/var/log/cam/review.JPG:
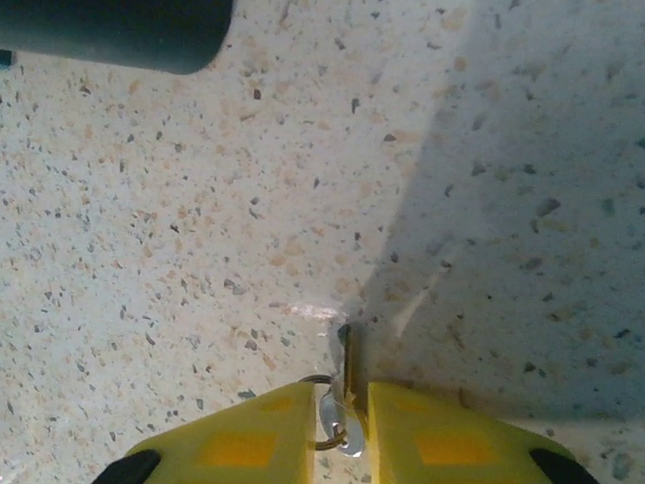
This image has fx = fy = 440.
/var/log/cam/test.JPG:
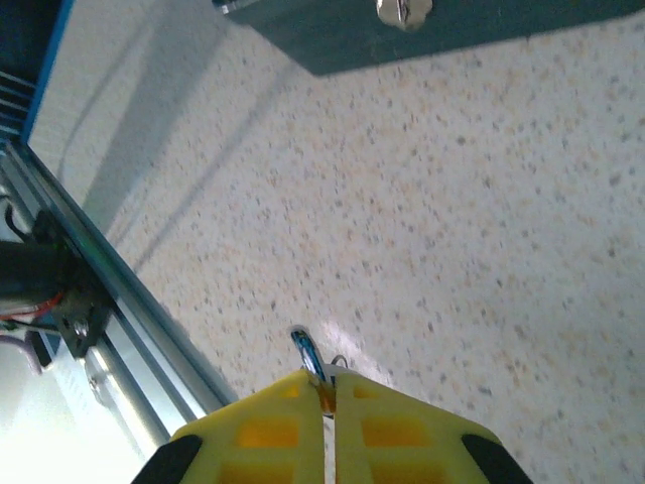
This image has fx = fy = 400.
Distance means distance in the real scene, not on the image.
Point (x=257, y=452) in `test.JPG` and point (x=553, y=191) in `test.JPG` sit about 15.2 cm from each other.
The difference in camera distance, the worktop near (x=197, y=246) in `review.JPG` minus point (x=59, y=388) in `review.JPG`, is -4.7 cm.
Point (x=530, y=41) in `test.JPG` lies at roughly 16.9 cm from the camera.
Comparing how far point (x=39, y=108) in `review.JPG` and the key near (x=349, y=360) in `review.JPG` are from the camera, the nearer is the key near (x=349, y=360) in `review.JPG`.
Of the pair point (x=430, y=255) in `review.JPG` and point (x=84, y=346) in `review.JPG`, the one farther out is point (x=84, y=346) in `review.JPG`.
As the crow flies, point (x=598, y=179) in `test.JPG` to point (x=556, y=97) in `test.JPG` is 3.9 cm.
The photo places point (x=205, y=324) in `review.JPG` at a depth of 11.3 cm.
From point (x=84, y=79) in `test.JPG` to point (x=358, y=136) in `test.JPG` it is 39.5 cm.
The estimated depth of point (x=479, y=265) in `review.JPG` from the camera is 7.7 cm.
